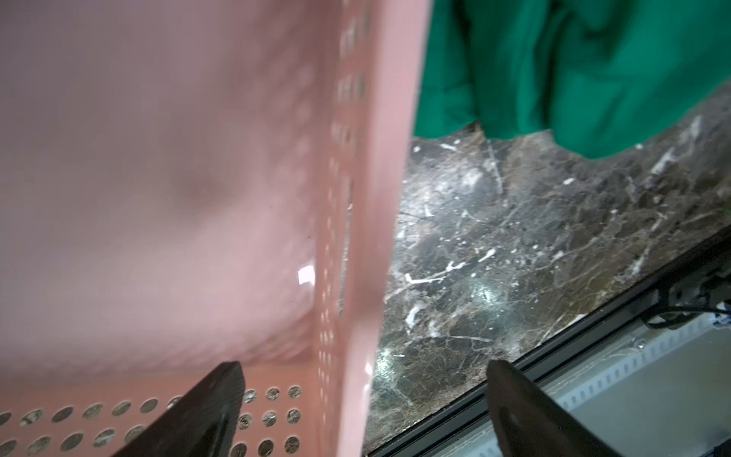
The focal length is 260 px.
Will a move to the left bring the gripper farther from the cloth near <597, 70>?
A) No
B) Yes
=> B)
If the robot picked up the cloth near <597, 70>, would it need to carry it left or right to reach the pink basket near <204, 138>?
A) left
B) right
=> A)
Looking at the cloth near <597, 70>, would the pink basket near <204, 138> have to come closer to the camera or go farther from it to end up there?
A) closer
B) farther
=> A)
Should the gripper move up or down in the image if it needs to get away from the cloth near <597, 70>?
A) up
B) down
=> B)
